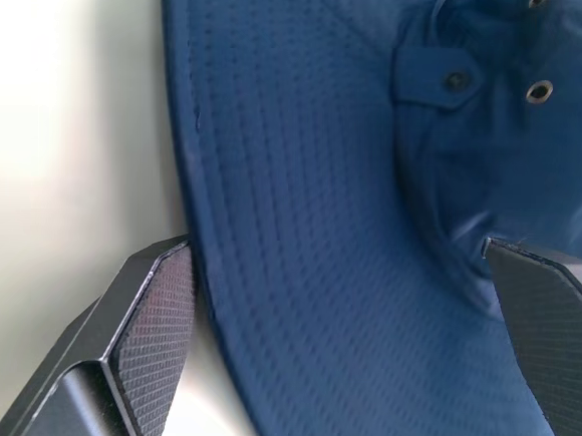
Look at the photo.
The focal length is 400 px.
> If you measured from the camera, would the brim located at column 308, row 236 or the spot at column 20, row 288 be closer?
the spot at column 20, row 288
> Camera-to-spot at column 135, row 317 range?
about 63 millimetres
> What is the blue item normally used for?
It is worn on the head, often to shade the face from the sun.
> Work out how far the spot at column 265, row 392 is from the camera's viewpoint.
about 95 millimetres
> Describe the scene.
A navy blue fabric hat with a wide, stitched brim fills much of the view against a plain pale surface. A small buttoned tab and metal eyelets can be seen on its crown. Two dark gripper fingers with textured pads reach in from the lower left and the right.
